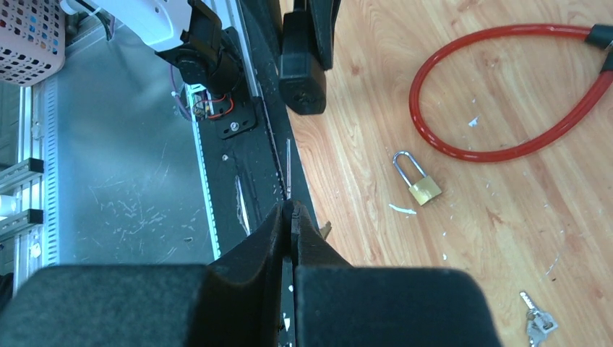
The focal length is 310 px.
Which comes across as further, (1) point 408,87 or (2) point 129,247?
(2) point 129,247

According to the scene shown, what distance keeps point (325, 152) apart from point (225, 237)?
0.19 metres

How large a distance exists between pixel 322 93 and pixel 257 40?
1.257 ft

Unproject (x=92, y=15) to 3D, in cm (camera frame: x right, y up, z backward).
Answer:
(-48.3, 35.6, -70.2)

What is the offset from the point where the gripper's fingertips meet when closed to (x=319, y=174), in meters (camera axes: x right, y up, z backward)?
(0.028, 0.016, -0.285)

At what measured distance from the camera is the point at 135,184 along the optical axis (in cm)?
54.6

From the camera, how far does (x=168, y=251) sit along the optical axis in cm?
49.1

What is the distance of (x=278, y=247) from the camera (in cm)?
10.0

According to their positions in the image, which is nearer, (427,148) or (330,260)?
(330,260)

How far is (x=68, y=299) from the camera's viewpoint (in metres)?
0.03

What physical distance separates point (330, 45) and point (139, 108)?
514 mm

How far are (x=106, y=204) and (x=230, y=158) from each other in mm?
267

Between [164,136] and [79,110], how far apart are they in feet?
0.83

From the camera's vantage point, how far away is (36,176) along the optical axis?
0.64m

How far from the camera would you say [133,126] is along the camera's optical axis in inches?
22.83

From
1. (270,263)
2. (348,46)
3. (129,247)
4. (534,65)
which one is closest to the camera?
(270,263)

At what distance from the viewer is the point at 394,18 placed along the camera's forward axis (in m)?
0.45

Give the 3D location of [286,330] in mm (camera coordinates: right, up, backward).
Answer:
(-3, -31, -60)

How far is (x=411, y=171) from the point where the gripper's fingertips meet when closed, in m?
0.28

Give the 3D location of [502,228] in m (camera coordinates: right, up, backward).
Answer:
(0.222, -0.063, -0.345)

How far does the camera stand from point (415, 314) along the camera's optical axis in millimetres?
31

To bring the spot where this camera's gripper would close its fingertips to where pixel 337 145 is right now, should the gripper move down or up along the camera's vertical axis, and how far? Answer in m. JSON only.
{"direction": "up", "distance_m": 0.056}

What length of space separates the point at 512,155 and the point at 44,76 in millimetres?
904

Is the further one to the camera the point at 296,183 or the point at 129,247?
the point at 129,247

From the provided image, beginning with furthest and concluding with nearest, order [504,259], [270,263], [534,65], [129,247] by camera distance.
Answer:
[129,247] → [534,65] → [504,259] → [270,263]

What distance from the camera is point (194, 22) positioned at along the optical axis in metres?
0.39

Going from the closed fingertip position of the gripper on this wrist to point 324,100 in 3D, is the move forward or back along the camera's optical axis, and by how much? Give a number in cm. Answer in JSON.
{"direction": "forward", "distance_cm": 5.8}
